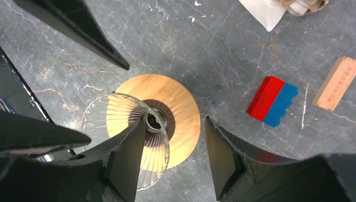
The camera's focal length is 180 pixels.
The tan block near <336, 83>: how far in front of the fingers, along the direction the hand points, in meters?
~0.097 m.
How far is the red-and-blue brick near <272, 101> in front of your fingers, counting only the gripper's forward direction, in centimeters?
~7.9 cm.
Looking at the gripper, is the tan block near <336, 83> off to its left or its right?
Right.
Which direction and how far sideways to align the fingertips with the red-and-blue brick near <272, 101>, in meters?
0.135 m to the right.
